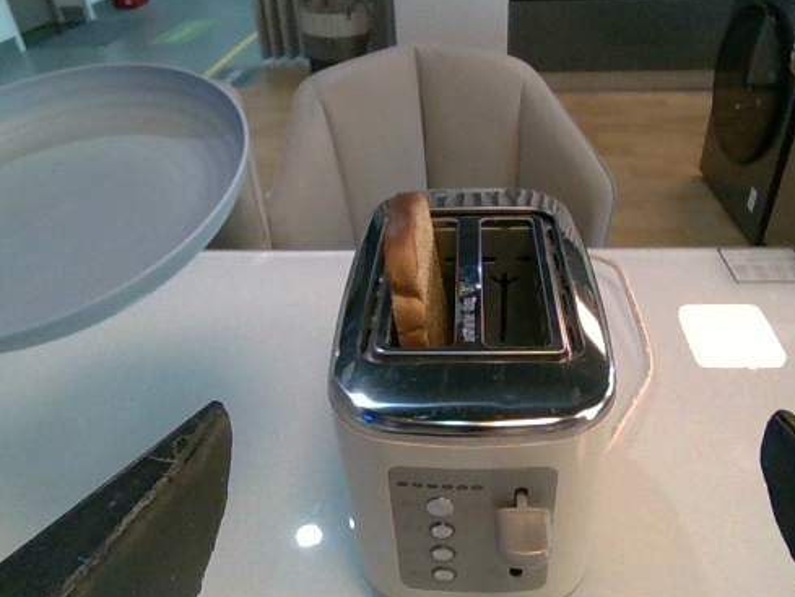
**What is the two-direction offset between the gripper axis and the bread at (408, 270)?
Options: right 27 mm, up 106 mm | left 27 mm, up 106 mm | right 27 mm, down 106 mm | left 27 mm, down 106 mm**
left 27 mm, down 106 mm

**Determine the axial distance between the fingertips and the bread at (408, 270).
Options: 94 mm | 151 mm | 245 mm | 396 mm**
245 mm

